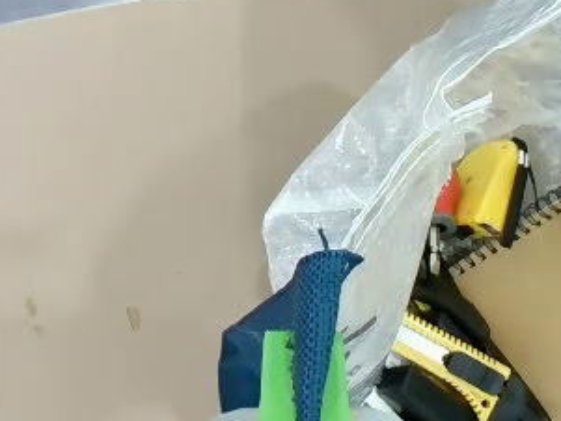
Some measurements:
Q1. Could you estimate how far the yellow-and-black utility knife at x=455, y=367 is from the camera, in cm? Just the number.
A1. 36.2

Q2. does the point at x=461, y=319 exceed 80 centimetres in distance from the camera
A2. no

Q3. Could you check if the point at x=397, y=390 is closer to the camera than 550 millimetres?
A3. yes

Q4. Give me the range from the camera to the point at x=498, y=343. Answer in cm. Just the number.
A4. 38.9

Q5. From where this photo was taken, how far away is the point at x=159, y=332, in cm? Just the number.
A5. 37.7

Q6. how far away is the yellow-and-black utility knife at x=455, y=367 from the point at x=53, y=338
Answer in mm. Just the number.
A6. 226

